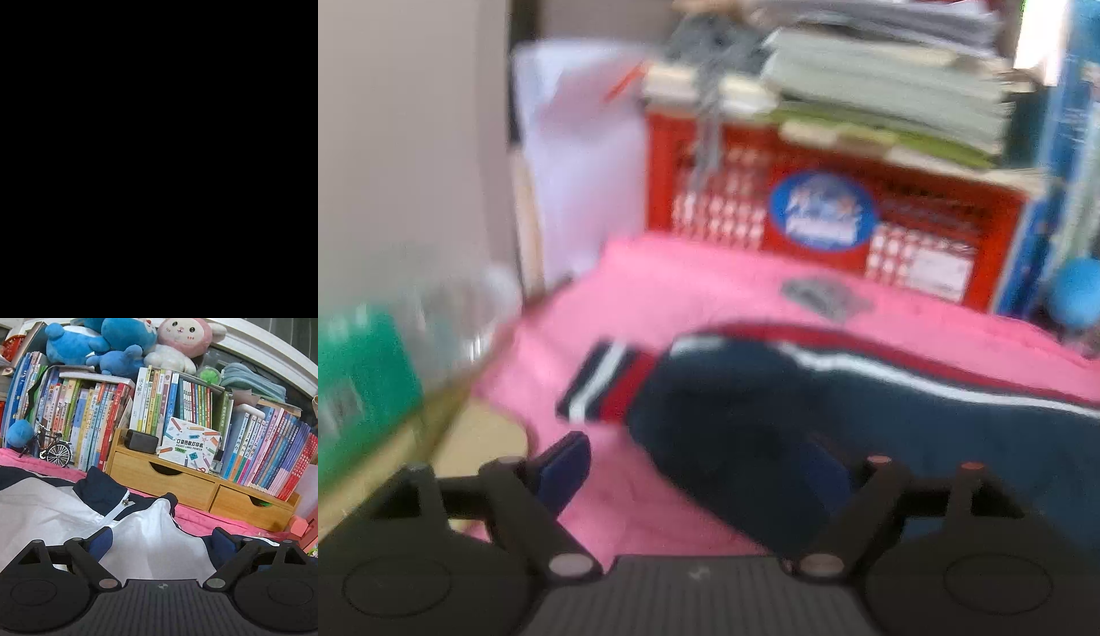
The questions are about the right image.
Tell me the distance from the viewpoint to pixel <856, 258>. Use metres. 0.393 metres
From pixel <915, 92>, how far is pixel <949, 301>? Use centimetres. 19.6 centimetres
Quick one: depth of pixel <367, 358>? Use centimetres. 16.0 centimetres
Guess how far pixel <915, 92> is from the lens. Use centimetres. 26.8 centimetres
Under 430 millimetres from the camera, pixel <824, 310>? Yes
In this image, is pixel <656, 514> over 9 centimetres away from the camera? Yes
